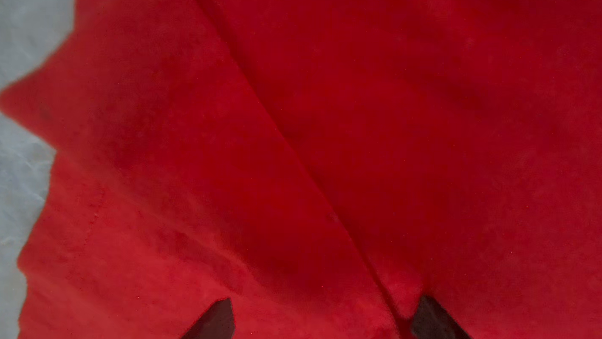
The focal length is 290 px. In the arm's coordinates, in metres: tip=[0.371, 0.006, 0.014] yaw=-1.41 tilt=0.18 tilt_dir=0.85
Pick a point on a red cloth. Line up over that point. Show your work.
Red cloth: pixel (416, 86)
Going straight down, the gripper lands at: (325, 311)
Offset right in the picture ≈ 0.022 m
Offset up in the picture ≈ 0.069 m
Picture right, in the arm's axes = (cos(yaw), sin(yaw)) = (cos(-1.41), sin(-1.41)) = (0.160, -0.987)
Picture up, in the arm's axes = (-sin(yaw), cos(yaw)) = (0.987, 0.160)
Move = offset right × picture right + offset up × picture up = 0.022 × (0.160, -0.987) + 0.069 × (0.987, 0.160) = (0.072, -0.011) m
New position = tip + move = (0.371, 0.006) + (0.072, -0.011) = (0.443, -0.005) m
Length of the move = √(0.072² + (-0.011)²) = 0.073 m
Lined up before the move (within 0.02 m)? 0.073 ≥ 0.02, so no
